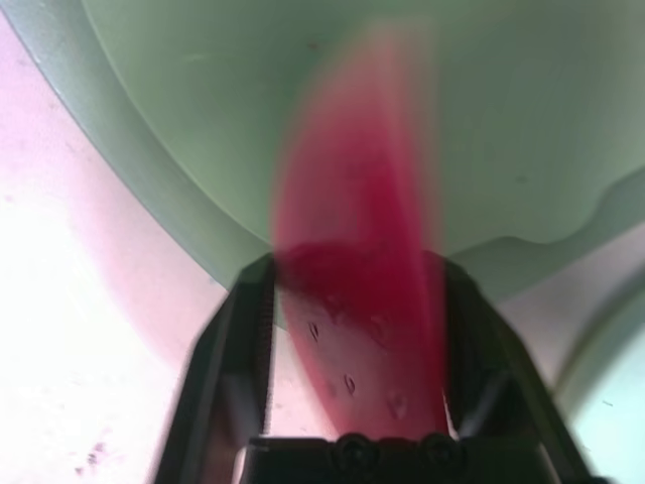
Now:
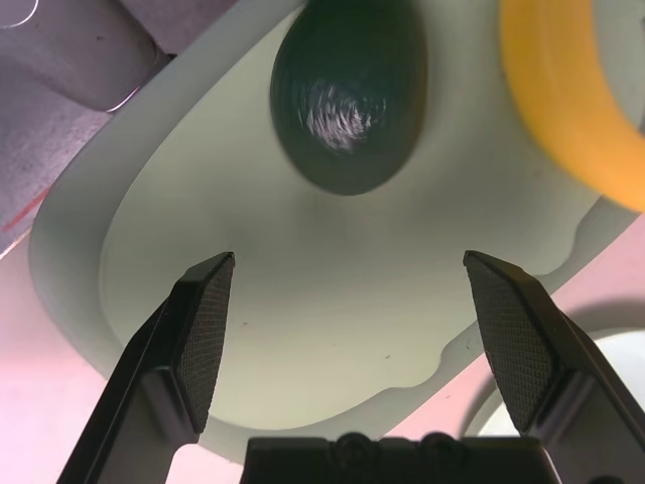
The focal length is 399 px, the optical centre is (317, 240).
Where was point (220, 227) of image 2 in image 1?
out of view
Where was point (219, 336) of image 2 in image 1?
on the gripper
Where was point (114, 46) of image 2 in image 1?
out of view
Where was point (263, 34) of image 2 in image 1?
out of view
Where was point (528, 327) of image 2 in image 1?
on the gripper
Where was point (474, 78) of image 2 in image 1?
out of view
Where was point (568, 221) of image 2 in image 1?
out of view
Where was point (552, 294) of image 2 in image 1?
out of view
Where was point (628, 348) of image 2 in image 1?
out of view
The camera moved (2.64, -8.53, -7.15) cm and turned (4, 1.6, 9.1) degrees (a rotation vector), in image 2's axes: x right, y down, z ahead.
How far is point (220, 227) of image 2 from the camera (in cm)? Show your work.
Match in image 1: out of view, so can't triangulate
Depth by eye: about 18.9 cm
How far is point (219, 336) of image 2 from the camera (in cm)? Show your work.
Match in image 1: it moves with the camera, so can't triangulate
Depth by eye: about 11.2 cm
